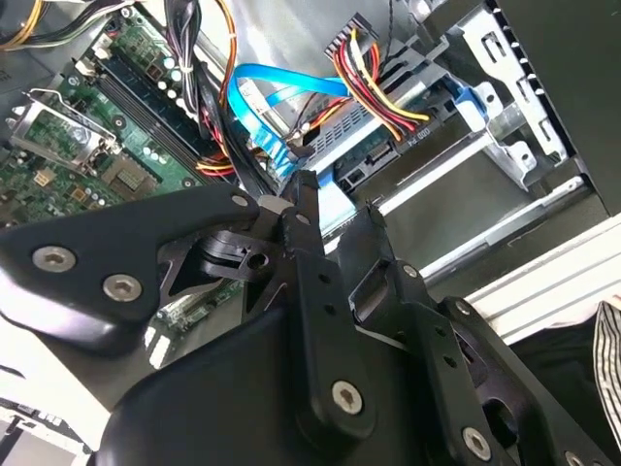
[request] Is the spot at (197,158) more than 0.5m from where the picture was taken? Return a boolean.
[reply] False
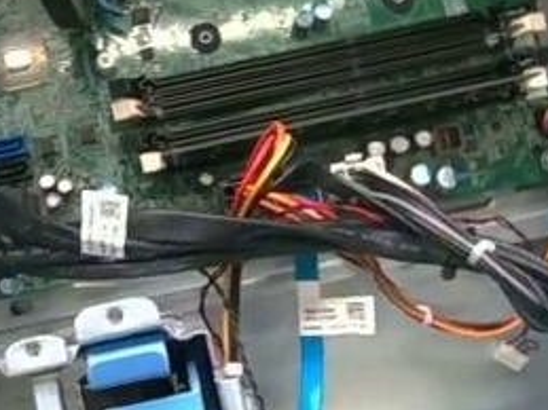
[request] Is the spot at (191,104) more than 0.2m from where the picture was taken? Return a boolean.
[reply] True
